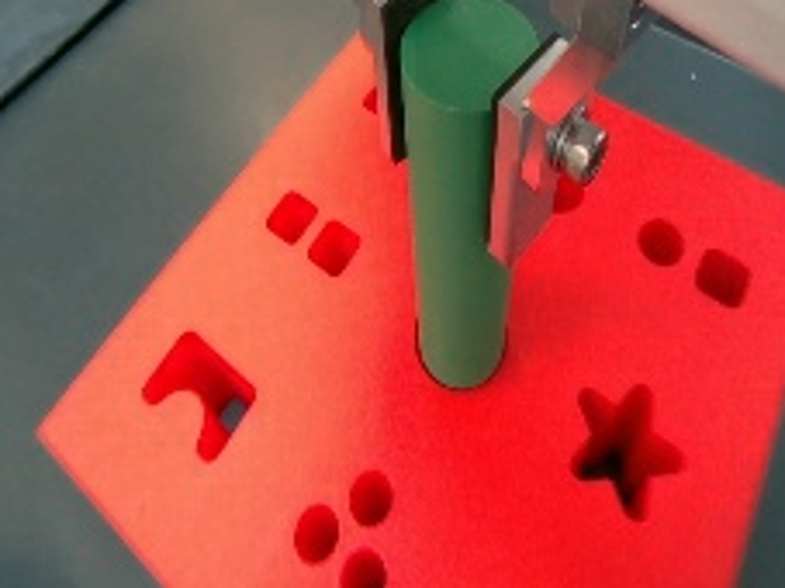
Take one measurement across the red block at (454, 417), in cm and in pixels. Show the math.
Physical span ≈ 24.2 cm
Edges: (117, 325), (754, 499)
Apparent span = √((754 - 117)² + (499 - 325)²) = 660 px
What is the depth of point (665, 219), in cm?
22.2
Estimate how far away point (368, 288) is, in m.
0.218
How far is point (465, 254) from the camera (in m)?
0.148
